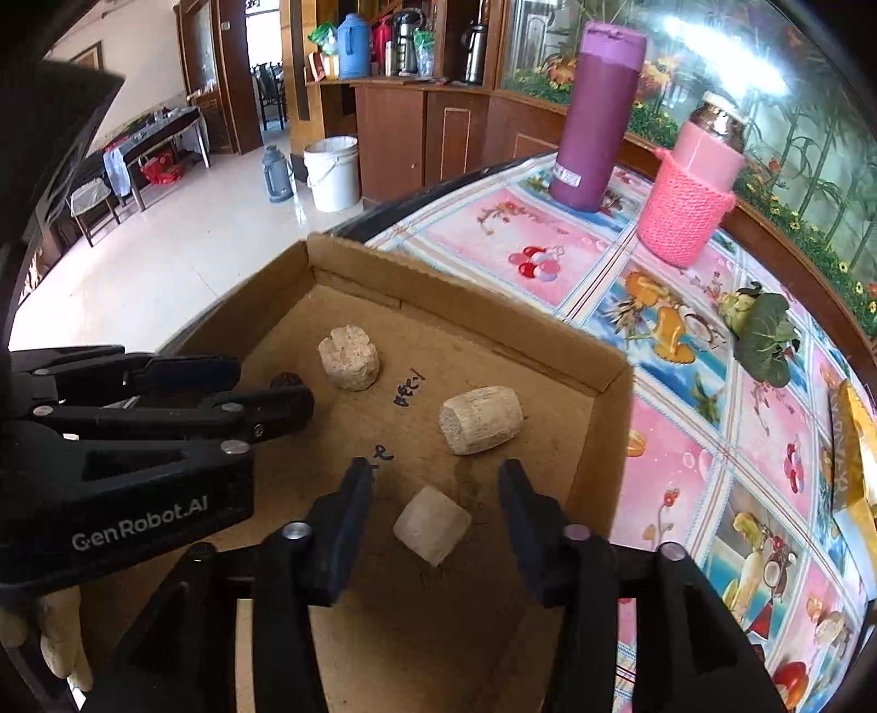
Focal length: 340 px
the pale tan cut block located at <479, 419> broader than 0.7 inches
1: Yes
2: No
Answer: 1
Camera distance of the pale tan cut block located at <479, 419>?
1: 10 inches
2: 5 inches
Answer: 2
